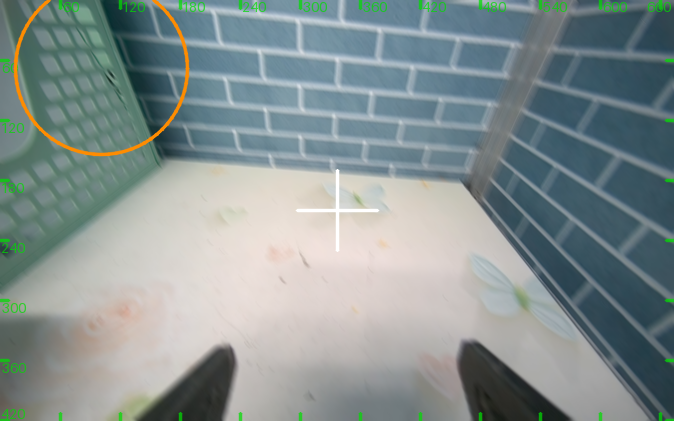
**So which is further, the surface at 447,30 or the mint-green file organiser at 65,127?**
The surface at 447,30.

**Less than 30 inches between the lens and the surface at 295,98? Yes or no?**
Yes.

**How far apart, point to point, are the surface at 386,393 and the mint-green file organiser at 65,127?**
16.4 inches.

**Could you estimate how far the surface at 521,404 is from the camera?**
2.5 inches.

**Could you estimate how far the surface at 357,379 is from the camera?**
7.4 inches.

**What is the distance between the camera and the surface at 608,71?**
10.7 inches.

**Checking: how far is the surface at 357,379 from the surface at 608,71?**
16.3 inches.

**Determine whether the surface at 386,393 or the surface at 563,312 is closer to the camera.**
The surface at 386,393.

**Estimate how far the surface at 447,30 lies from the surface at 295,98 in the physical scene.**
10.0 inches.

